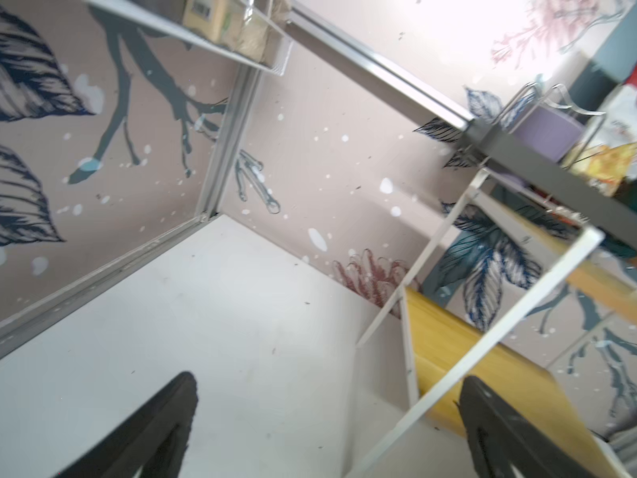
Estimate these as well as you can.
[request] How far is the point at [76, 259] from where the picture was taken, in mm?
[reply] 397 mm
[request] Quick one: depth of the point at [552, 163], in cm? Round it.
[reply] 35 cm
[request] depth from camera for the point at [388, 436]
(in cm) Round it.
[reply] 28 cm
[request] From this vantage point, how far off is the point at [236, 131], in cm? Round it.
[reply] 59 cm
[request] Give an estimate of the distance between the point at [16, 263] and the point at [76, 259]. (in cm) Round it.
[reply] 7 cm
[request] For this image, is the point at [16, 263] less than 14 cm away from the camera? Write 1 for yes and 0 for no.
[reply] 0
